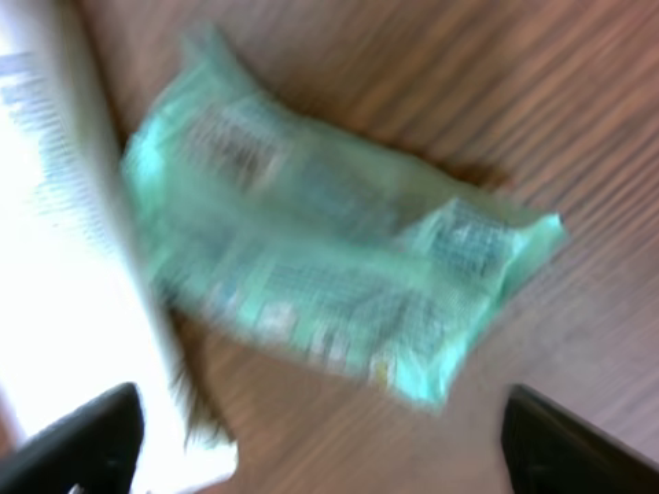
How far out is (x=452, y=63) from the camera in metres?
0.135

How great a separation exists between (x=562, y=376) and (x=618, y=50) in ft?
0.404

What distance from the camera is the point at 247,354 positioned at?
17.5 centimetres

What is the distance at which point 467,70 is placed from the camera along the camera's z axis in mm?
136

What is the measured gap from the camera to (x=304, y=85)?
0.448 ft

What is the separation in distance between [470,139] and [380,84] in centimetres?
3.4

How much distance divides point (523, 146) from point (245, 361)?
0.128 meters

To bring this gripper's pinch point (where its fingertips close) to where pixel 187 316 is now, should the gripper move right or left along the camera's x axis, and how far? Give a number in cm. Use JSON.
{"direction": "left", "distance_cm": 5.1}

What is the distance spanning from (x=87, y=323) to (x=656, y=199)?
0.202m

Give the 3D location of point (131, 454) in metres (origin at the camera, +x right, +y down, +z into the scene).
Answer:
(-0.040, 0.042, 0.088)

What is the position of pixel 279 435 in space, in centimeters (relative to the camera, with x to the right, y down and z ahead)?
(-2.2, 8.2, 19.2)

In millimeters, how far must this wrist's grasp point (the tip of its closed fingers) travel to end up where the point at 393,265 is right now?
65

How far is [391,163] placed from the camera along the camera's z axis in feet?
0.473

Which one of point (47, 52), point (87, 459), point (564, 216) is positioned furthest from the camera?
point (564, 216)

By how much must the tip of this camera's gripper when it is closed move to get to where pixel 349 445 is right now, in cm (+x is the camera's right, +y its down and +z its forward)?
(1.1, 5.3, 10.1)

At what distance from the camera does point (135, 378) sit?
166mm

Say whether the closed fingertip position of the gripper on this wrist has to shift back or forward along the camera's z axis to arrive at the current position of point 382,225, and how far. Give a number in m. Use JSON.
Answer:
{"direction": "forward", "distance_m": 0.051}

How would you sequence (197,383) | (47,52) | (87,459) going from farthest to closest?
(197,383), (47,52), (87,459)

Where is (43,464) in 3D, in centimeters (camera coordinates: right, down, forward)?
(-4.0, 3.1, 6.1)

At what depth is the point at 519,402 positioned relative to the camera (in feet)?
0.287

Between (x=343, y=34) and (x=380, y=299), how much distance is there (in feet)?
0.279

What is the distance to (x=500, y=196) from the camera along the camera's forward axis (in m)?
0.152

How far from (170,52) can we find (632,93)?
0.143 metres

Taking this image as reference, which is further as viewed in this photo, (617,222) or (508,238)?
(617,222)

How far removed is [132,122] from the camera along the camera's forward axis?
139mm

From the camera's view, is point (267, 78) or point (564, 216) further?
point (564, 216)
